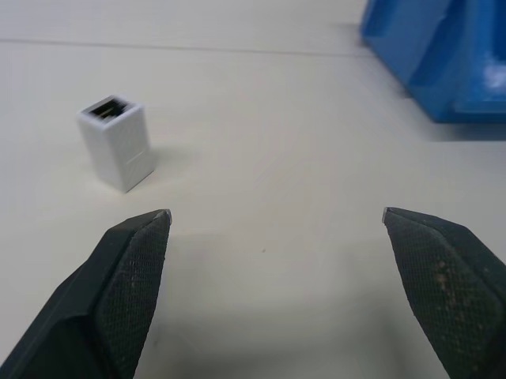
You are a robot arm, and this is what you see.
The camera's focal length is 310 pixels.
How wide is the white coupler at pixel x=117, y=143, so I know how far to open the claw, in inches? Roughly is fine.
1 in

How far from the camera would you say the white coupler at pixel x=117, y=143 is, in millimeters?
128 mm

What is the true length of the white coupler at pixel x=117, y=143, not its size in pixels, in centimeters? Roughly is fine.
4 cm

